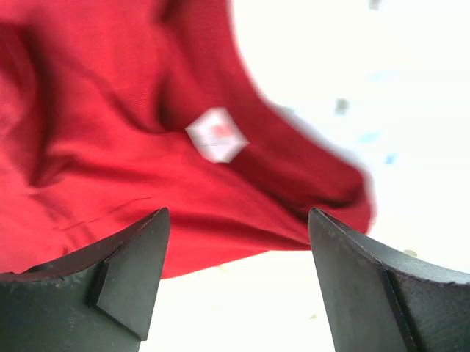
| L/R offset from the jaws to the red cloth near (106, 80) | left: 8.8 cm |
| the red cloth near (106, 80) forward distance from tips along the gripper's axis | 9.1 cm |
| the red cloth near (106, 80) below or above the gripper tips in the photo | above |
